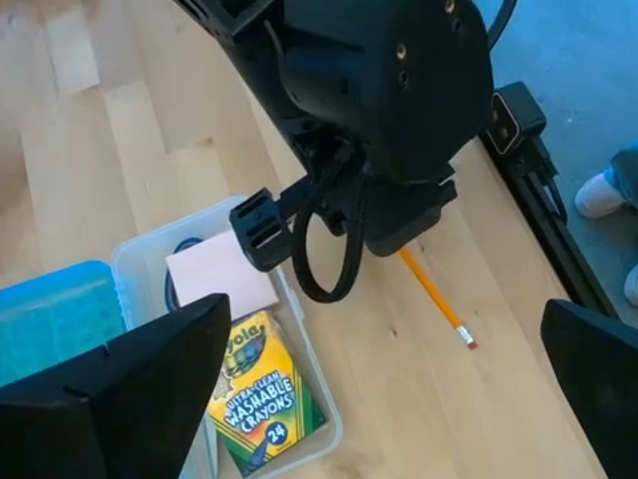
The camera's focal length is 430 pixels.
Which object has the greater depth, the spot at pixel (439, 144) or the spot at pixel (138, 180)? the spot at pixel (138, 180)
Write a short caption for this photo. Robot arm above school supplies on a wooden table
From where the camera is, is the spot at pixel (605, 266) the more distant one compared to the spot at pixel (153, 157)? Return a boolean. true
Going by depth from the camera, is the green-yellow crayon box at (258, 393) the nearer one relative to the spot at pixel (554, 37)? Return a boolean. true
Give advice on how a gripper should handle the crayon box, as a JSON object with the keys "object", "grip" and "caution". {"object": "crayon box", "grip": "close gently on two opposite sides", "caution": "avoid squeezing hard, as the carton could crush"}
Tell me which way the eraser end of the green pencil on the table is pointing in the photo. The pencil is orange, not green, and its eraser end points toward the lower right.
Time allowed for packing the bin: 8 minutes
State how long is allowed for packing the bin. 8 minutes
